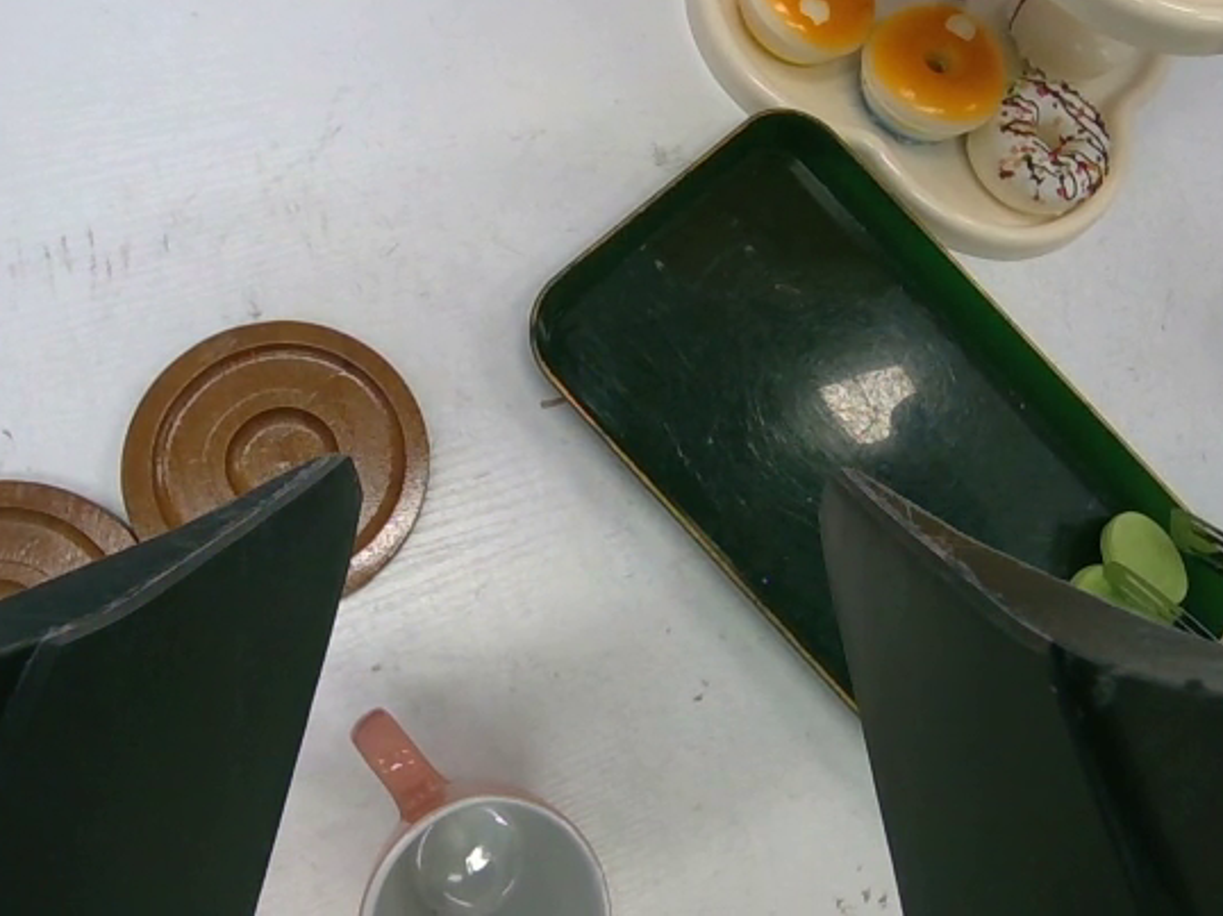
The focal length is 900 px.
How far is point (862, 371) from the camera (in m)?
0.406
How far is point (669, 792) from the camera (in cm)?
34.2
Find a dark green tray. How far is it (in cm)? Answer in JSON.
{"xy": [769, 330], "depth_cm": 40.0}
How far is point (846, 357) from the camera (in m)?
0.406
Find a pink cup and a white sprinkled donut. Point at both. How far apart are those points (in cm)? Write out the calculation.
Pink cup: at (562, 880), depth ≈ 25.8 cm
White sprinkled donut: at (1042, 155), depth ≈ 42.0 cm
Difference in the image plane ≈ 33.3 cm
Depth difference = 42.0 - 25.8 = 16.2 cm
Straight-line distance = sqrt(difference in the image plane^2 + depth difference^2) = sqrt(33.3^2 + 16.2^2) = 37.0 cm
